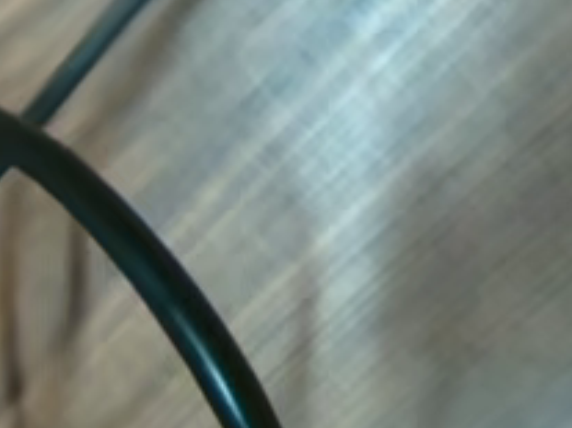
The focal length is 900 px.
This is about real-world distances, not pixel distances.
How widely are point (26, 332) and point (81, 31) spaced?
6.9 cm

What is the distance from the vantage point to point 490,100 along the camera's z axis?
0.558ft

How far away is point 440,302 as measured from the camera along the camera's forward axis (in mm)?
180

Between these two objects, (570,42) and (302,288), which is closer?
(570,42)

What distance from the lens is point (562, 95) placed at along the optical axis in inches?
6.56

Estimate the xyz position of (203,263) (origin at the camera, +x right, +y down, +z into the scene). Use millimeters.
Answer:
(-17, 10, 191)

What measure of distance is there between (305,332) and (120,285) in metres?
0.042

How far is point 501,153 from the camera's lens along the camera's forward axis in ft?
0.563

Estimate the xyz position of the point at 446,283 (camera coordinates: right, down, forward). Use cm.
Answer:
(3.2, 1.4, 17.9)

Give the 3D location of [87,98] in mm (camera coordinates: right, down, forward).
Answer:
(-42, -25, 190)

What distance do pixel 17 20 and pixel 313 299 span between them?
86mm

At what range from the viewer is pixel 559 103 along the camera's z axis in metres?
0.167

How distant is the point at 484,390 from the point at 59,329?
0.306ft

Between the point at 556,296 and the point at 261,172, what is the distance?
6.4 centimetres

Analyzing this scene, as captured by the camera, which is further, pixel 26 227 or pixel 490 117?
pixel 26 227

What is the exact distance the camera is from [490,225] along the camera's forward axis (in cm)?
17.5

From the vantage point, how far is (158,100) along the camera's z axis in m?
0.186

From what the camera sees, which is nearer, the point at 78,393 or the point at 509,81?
the point at 509,81

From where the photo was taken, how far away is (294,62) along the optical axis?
0.178m

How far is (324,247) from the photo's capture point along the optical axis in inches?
7.24

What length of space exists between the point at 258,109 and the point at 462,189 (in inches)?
1.73
